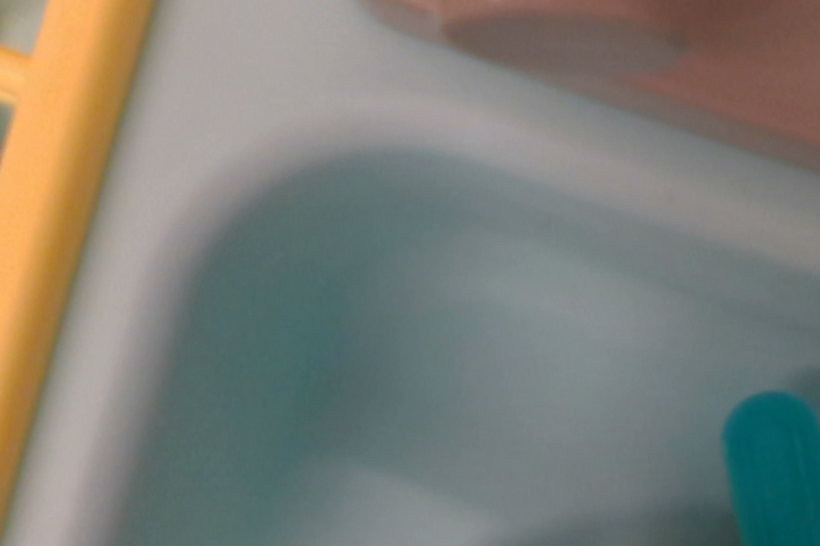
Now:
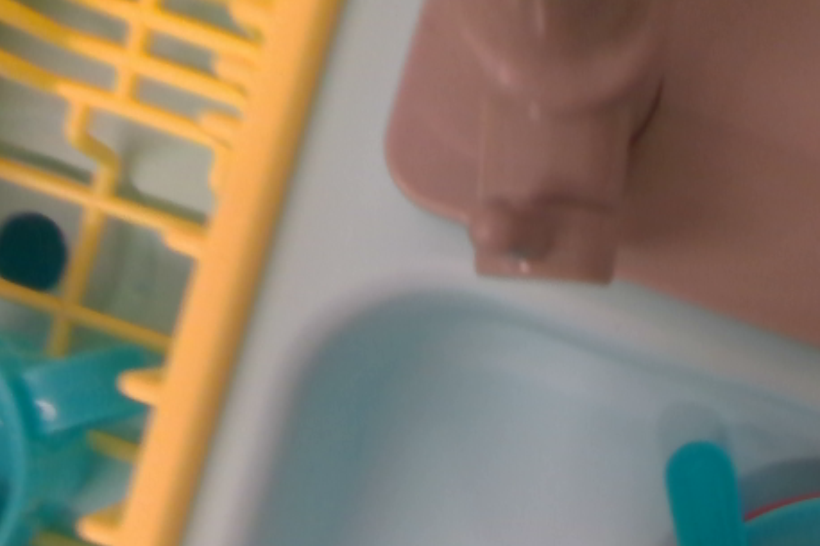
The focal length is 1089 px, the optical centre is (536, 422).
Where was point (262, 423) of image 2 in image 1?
[125, 350]
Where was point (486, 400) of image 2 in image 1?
[477, 341]
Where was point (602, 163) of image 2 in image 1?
out of view
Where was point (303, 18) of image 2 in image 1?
out of view
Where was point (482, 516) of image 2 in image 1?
[473, 499]
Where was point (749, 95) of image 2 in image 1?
out of view
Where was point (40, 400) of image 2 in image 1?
out of view
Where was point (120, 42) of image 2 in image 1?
out of view
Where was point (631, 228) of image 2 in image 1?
[700, 10]
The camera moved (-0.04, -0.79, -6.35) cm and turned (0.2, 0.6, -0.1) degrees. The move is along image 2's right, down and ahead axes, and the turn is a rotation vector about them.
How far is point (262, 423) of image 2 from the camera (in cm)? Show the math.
Same point in image 1: (125, 350)
Lens distortion: small
With the camera's turn undone = (125, 350) rotated by (-0.2, -0.6, 0.1) degrees = (112, 353)
Shift in x = 112 − 262 = -150 px
Pixels from centre = 112 − 536 = -424 px
Depth = (focal length × move right − pixels from centre × move ahead) / shift = (1089 × (-0.04) − (-424) × (-6.35)) / (-150) = (-43.56 − 2692.4) / (-150) = -2735.96 / (-150) = 18.2 cm
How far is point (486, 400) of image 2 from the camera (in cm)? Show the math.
Same point in image 1: (477, 341)
Lens distortion: small
With the camera's turn undone = (477, 341) rotated by (-0.2, -0.6, 0.1) degrees = (466, 345)
Shift in y = 345 − 400 = -55 px
Pixels from centre = 345 − 422 = -77 px
Depth = (focal length × move down − pixels from centre × move ahead) / shift = (1089 × (-0.79) − (-77) × (-6.35)) / (-55) = (-860.31 − 488.95) / (-55) = -1349.26 / (-55) = 24.5 cm
